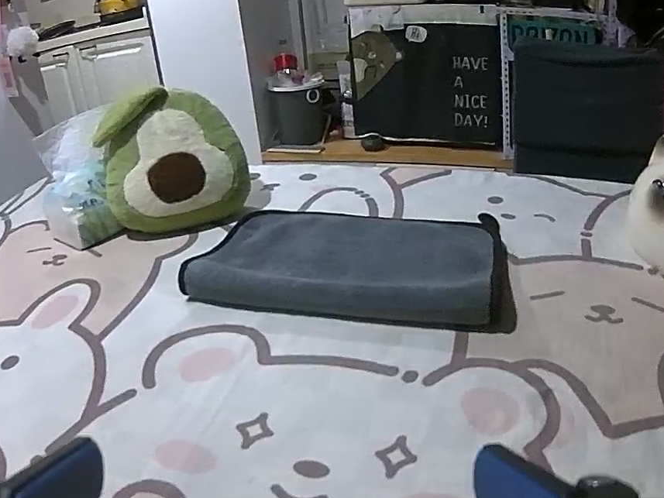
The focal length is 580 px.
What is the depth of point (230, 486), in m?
0.371
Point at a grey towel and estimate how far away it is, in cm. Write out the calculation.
Location: (280, 261)
Endpoints: (182, 265), (502, 272)
Apparent span = sqrt((502 - 182)^2 + (272 - 265)^2) = 320 px
Physical span ≈ 30.7 cm
Depth = focal length * physical span / apparent span = 580 * 30.7 / 320 = 55.6 cm
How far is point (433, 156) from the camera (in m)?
2.242
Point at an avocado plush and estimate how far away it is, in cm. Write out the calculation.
Location: (176, 163)
Endpoints: (105, 173), (239, 141)
Apparent span = sqrt((239 - 105)^2 + (173 - 141)^2) = 138 px
Physical span ≈ 17.3 cm
Depth = focal length * physical span / apparent span = 580 * 17.3 / 138 = 72.7 cm
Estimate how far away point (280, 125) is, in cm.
246.9
